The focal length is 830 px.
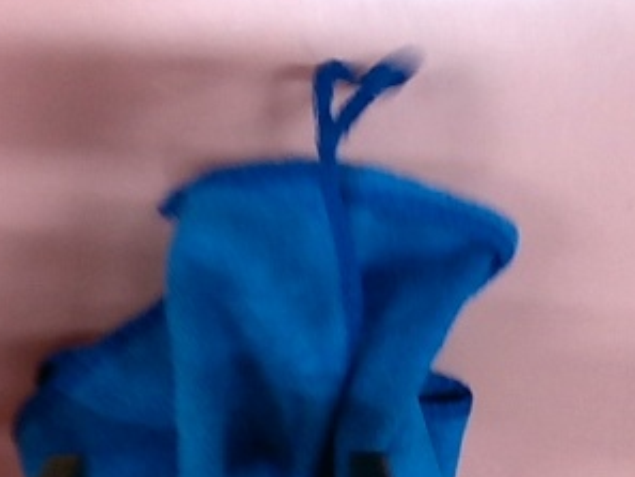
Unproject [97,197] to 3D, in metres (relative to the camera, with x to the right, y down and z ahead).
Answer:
(-0.063, -0.012, 0.232)

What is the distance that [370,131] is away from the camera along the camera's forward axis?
0.754 ft

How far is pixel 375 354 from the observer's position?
210mm

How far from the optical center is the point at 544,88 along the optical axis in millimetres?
228

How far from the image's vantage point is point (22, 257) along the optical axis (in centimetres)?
23.6

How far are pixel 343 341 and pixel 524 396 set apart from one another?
3.12 inches

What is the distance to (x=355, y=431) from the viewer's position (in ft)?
0.671

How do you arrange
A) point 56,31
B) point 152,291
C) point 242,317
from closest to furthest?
point 242,317 < point 56,31 < point 152,291

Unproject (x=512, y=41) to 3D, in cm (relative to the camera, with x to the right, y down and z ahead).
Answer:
(5.2, -5.3, 22.4)

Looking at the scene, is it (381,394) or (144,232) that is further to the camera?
(144,232)

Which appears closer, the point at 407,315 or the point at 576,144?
the point at 407,315

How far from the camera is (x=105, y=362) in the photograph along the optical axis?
0.221m

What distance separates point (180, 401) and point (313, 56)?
3.81 inches

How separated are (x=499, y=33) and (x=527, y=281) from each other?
7.2 cm

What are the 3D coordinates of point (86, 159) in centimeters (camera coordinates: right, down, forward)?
(-6.5, -2.2, 22.8)

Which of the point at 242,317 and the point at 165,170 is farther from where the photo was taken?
the point at 165,170

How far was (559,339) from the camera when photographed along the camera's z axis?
250 mm

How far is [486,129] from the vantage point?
0.231 m

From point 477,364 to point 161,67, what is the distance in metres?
0.127

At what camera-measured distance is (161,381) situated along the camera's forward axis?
215 mm

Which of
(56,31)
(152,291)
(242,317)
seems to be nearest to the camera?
(242,317)

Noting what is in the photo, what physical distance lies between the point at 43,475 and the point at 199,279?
0.207 ft

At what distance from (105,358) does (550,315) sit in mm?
128
